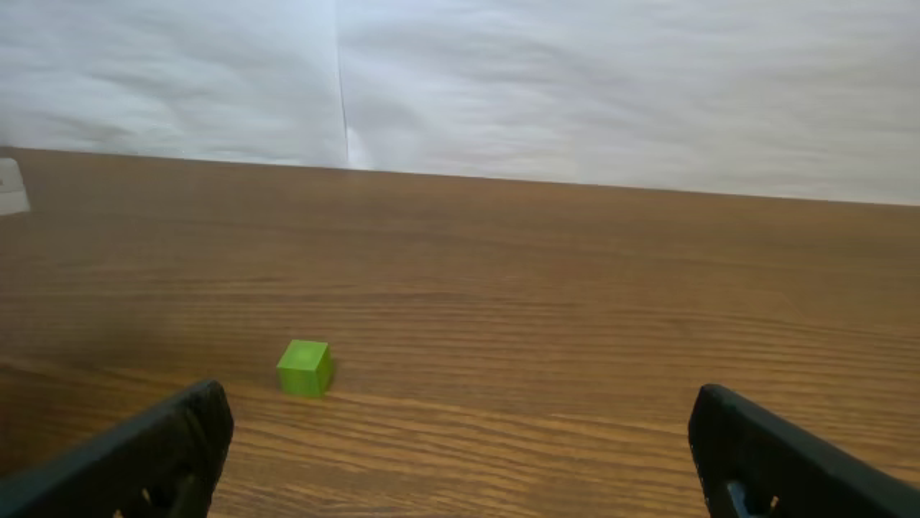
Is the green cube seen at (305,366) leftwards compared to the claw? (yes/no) Yes.
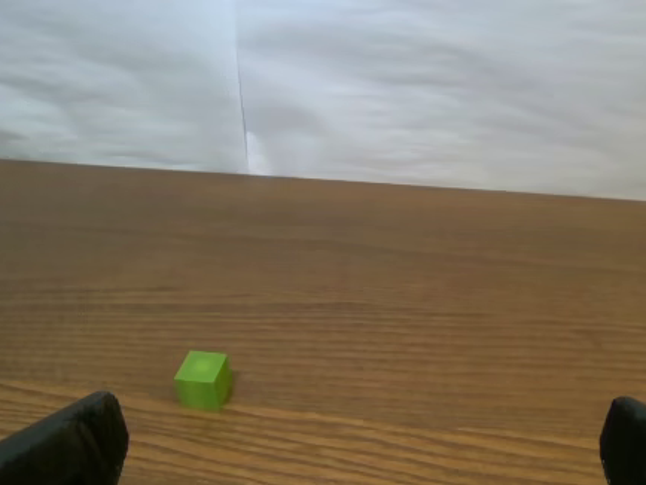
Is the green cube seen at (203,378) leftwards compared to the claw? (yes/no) Yes.
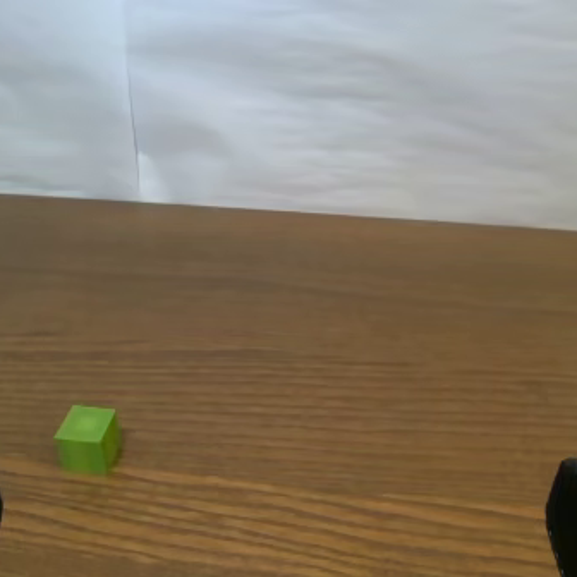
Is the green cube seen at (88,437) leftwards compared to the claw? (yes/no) Yes.
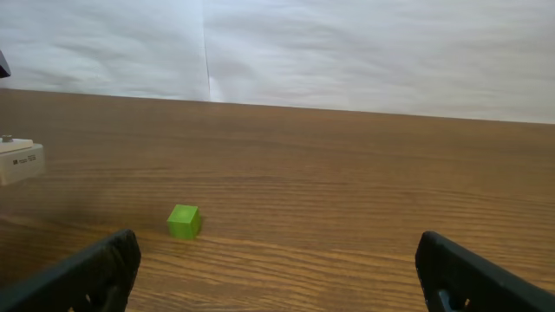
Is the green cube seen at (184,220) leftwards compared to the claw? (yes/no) Yes.
